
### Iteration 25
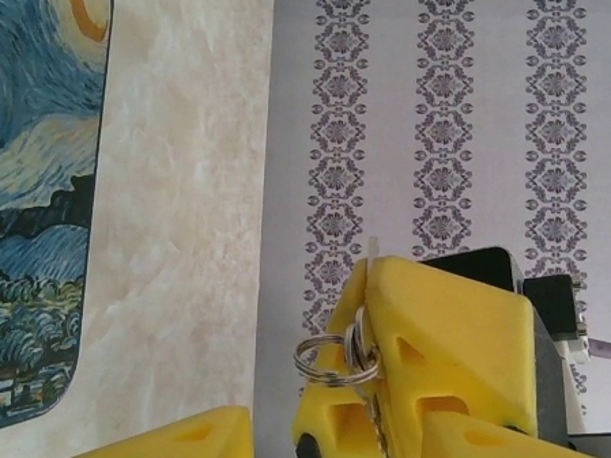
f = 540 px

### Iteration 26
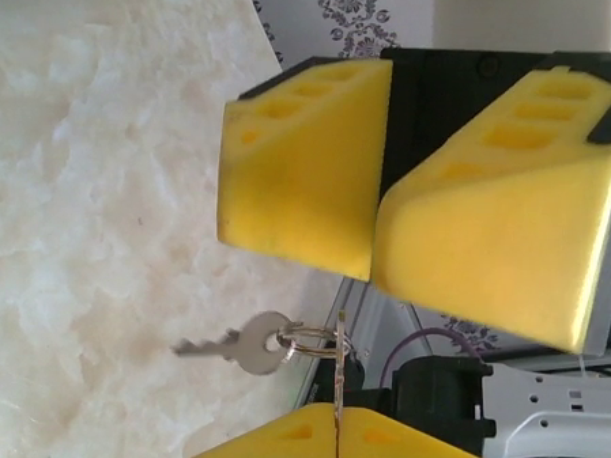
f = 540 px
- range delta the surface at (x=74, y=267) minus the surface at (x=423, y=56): 14.5 centimeters
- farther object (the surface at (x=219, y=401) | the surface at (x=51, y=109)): the surface at (x=219, y=401)
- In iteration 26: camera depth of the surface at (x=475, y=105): 14.0 centimeters
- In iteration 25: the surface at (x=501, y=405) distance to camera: 9.2 centimeters
